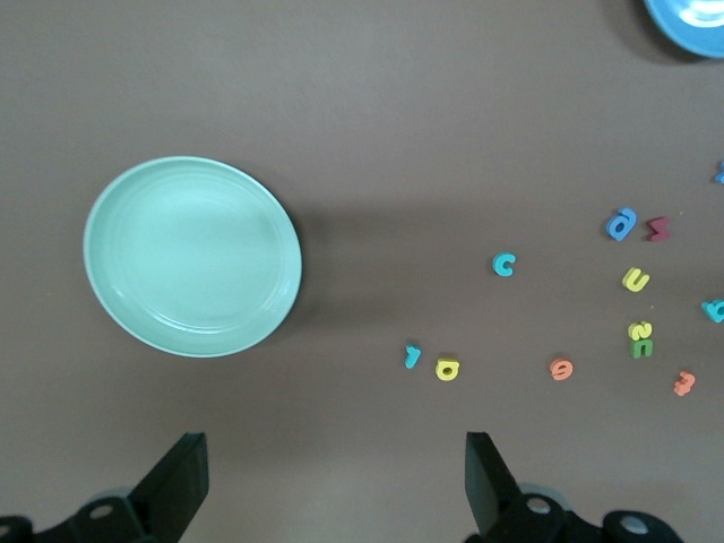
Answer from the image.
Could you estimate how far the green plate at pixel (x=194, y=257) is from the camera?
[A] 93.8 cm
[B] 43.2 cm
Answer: [B] 43.2 cm
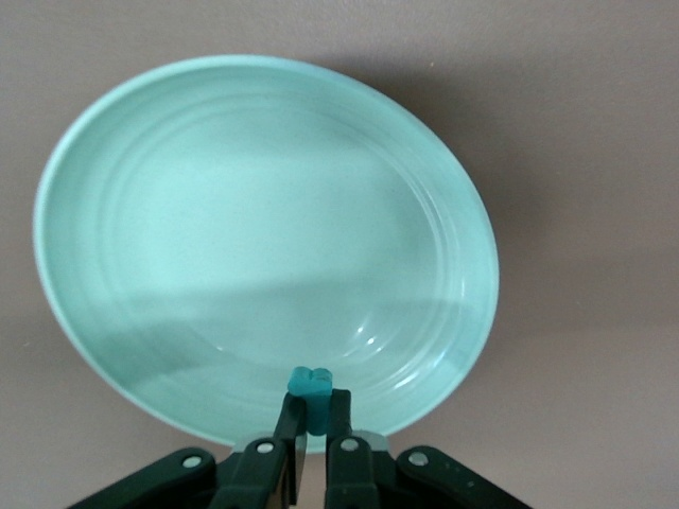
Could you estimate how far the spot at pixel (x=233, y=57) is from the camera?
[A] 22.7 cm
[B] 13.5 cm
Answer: [B] 13.5 cm
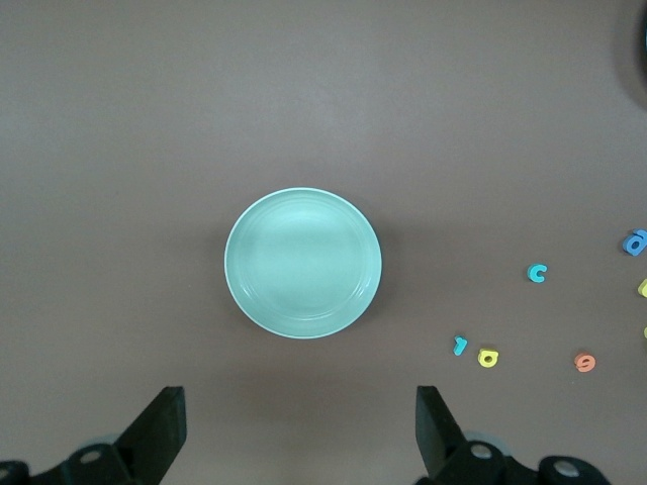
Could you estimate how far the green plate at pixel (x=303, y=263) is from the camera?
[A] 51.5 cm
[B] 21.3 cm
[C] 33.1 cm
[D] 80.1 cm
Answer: [A] 51.5 cm
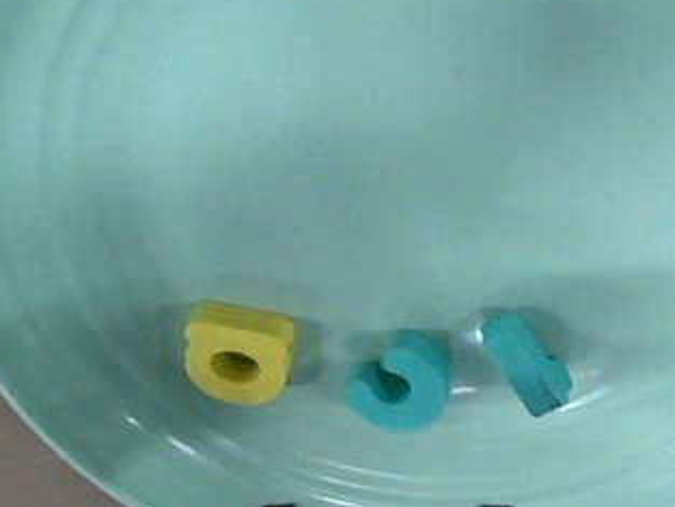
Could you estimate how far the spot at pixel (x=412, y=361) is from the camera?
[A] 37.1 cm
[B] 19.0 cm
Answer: [B] 19.0 cm
